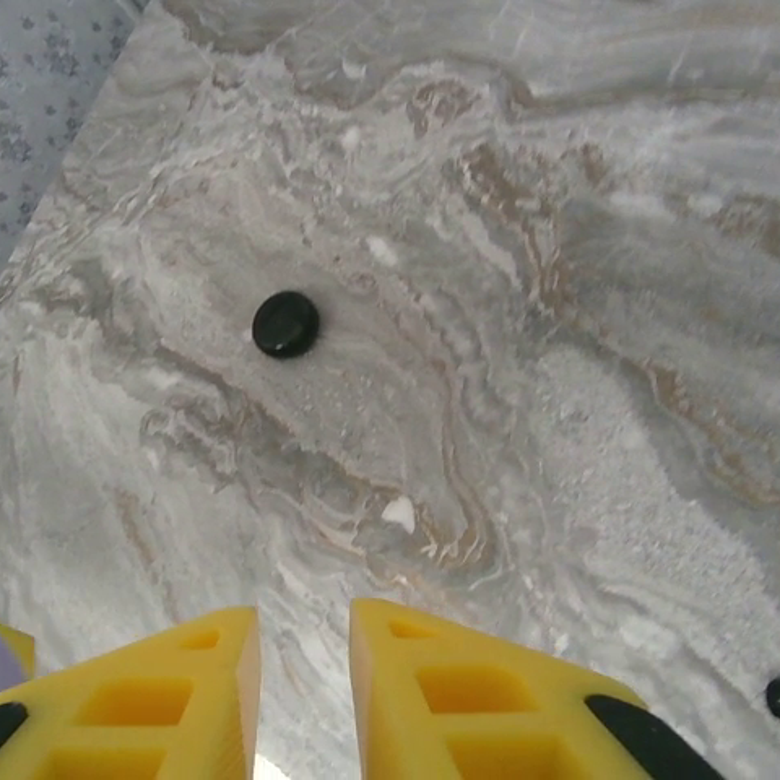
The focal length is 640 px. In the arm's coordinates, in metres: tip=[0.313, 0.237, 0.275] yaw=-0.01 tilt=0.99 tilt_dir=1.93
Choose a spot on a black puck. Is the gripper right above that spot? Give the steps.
Black puck: pixel (285, 329)
Spot straight below the gripper: (573, 673)
Gap right in the image: about -0.136 m
Gap up in the image: about 0.217 m
Image right, in the arm's axes = (cos(yaw), sin(yaw)) = (cos(-0.01), sin(-0.01)) = (1.000, -0.010)
Image up, in the arm's axes = (-sin(yaw), cos(yaw)) = (0.010, 1.000)
Move = gap right * image right + gap up * image up = -0.136 * (1.000, -0.010) + 0.217 * (0.010, 1.000) = (-0.134, 0.218) m
New position = tip + move = (0.313, 0.237) + (-0.134, 0.218) = (0.179, 0.455) m
Length of the move = sqrt((-0.134)^2 + 0.218^2) = 0.256 m
Lined up (within 0.02 m)? 0.256 >= 0.02, so no
